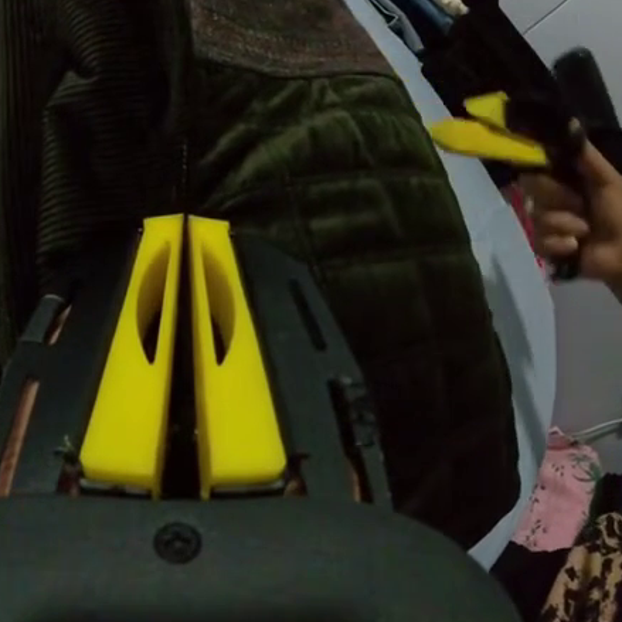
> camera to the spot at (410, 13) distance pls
72.6 cm
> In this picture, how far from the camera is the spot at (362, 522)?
6.0 cm
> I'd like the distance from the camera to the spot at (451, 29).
69.1 cm
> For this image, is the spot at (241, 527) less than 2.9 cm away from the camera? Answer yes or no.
no
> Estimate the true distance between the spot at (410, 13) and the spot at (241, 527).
97.2 cm
